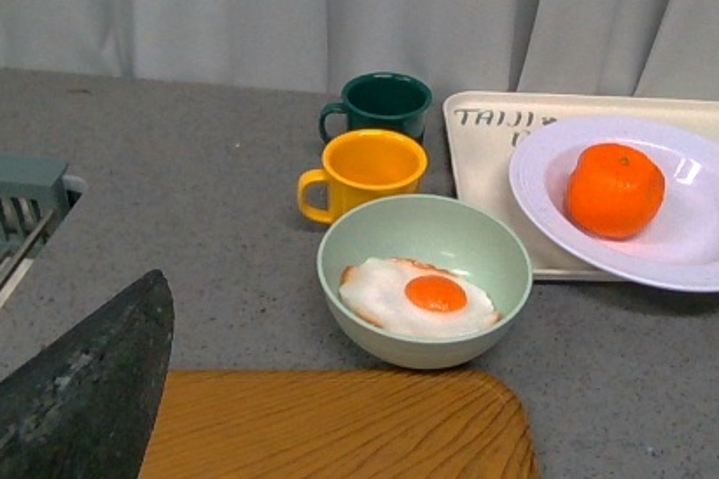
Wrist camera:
**Question:** If the camera had to dodge the orange near column 614, row 189, which way should it dodge, left or right?
**Answer:** left

**Question:** Compared with the right side of the image, does the left side show less or more of the orange near column 614, row 189?
**Answer:** less

